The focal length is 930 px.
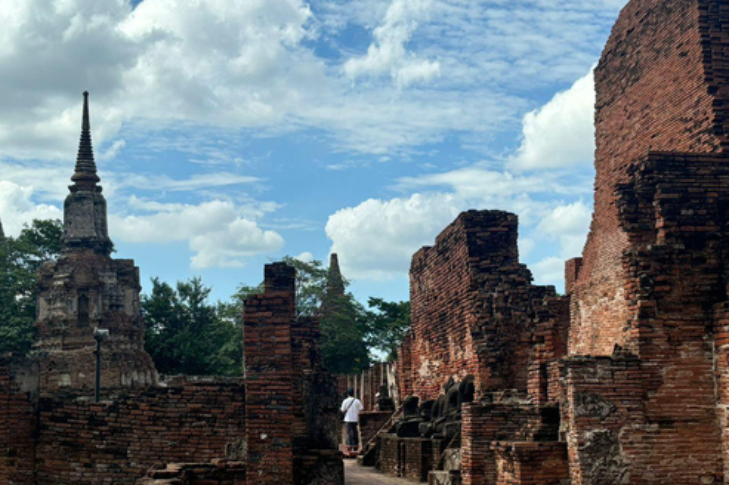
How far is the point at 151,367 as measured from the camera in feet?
127

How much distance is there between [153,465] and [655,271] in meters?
6.42

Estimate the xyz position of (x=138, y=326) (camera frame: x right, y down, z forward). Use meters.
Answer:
(-9.81, 3.63, 40.18)

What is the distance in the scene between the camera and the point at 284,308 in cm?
1086

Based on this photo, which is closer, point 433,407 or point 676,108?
point 676,108

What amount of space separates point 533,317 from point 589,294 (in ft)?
6.62

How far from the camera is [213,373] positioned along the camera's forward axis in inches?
1585

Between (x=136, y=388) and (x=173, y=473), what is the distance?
9.13ft

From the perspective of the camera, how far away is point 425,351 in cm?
1950

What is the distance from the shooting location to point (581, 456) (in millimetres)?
10100

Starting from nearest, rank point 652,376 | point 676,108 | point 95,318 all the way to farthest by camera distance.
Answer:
point 652,376 < point 676,108 < point 95,318

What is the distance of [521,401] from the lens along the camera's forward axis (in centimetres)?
1305

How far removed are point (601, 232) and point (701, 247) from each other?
325 centimetres

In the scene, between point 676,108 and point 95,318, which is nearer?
point 676,108

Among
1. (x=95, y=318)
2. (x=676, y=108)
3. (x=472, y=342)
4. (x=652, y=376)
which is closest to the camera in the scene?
(x=652, y=376)

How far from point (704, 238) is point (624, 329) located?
1358 millimetres

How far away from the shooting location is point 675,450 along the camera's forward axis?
1014 centimetres

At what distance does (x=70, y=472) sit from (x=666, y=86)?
9507 mm

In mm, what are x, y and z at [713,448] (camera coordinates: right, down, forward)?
(3800, 2249, 10135)

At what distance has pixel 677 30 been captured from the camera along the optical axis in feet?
42.3

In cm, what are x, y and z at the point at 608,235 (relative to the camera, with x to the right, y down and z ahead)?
(345, -9, 1328)

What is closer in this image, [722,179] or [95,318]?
[722,179]

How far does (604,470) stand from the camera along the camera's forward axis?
10.1 metres
